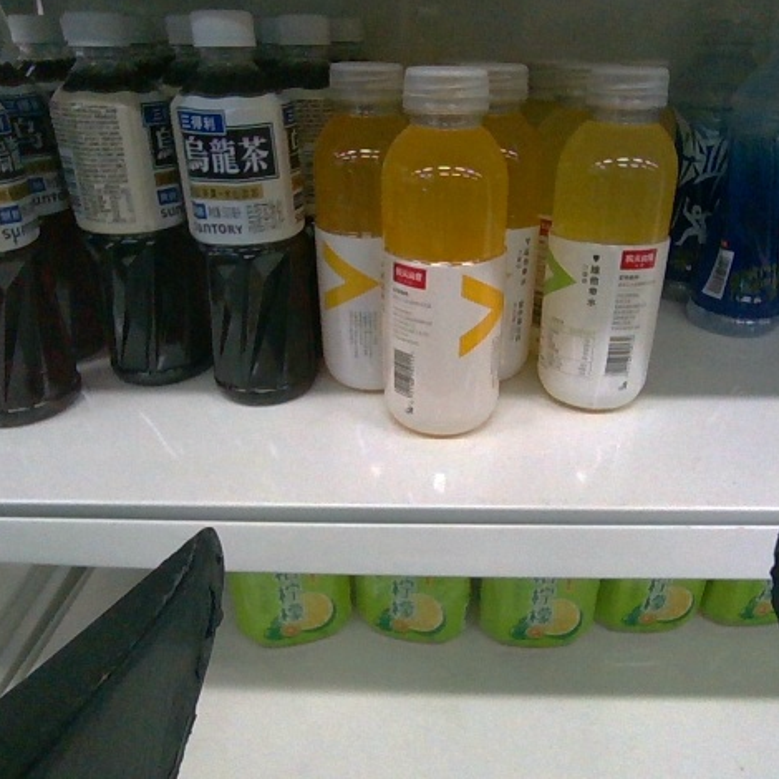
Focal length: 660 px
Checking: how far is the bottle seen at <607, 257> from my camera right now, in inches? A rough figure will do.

14 in.

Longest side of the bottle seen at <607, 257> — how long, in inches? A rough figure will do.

7 in.

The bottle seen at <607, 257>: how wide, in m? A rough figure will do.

0.06 m.

